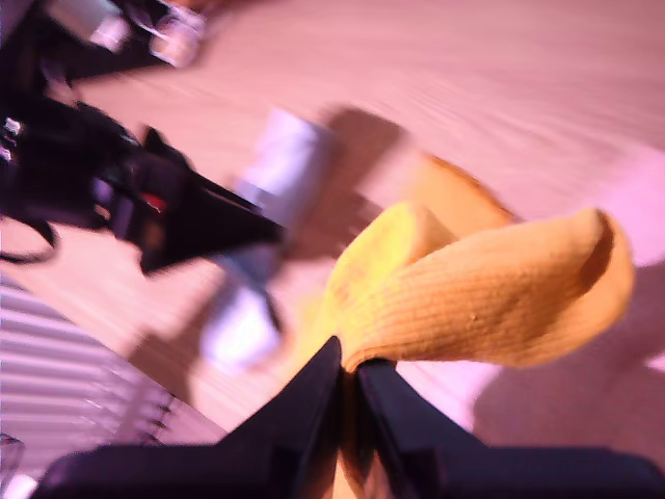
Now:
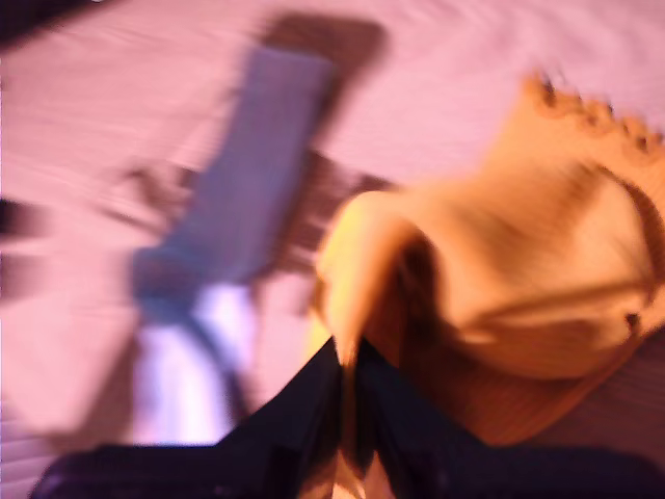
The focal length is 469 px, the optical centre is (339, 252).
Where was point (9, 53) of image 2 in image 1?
[90, 86]
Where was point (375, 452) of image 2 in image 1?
on the gripper
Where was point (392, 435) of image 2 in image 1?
on the gripper
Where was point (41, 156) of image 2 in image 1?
hidden
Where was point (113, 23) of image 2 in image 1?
[187, 84]
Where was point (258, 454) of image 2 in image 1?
on the gripper
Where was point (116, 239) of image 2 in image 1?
hidden
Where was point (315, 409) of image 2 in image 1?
on the gripper
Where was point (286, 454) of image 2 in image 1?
on the gripper
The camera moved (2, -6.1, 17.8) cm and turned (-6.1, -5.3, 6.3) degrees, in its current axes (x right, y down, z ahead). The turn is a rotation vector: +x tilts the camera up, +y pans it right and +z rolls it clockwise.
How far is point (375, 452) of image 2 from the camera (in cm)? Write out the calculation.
In image 1: it moves with the camera, so can't triangulate
Estimated depth ≈ 9.3 cm
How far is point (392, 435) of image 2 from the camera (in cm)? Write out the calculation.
In image 1: it moves with the camera, so can't triangulate
Estimated depth ≈ 8.1 cm
